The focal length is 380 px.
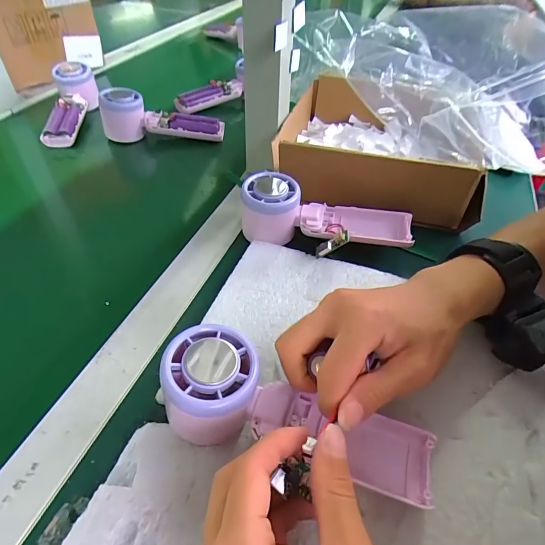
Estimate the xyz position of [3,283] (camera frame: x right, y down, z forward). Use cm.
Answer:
(-49.1, 2.0, 69.2)

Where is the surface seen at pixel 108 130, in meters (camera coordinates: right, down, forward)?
(-0.226, -0.195, 0.521)

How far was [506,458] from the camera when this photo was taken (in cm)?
23.3

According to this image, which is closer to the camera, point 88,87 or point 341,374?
point 341,374

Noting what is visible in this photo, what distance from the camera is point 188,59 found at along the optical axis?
3.191 ft

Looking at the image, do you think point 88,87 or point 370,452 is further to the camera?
point 88,87

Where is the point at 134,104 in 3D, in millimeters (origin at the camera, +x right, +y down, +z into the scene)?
(-184, -225, 507)

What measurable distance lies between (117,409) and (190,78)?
102.1 centimetres

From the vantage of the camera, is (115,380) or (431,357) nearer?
(431,357)

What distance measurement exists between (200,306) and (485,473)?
0.765 feet

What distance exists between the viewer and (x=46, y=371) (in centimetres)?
74.2

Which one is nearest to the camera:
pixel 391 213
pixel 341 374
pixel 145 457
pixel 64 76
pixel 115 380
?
pixel 341 374

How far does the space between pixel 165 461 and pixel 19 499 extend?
0.087 metres

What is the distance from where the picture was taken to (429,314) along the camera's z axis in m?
0.227

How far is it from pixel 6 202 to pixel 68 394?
21.14 inches

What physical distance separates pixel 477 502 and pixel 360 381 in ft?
0.334

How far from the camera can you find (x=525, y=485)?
223 mm

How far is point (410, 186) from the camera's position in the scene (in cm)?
38.2

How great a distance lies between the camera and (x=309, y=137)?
0.482 meters

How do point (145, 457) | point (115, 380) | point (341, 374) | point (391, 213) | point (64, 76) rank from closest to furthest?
point (341, 374)
point (145, 457)
point (115, 380)
point (391, 213)
point (64, 76)

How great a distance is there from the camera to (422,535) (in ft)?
0.680

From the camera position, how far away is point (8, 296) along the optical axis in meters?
0.700

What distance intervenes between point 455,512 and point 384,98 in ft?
1.334
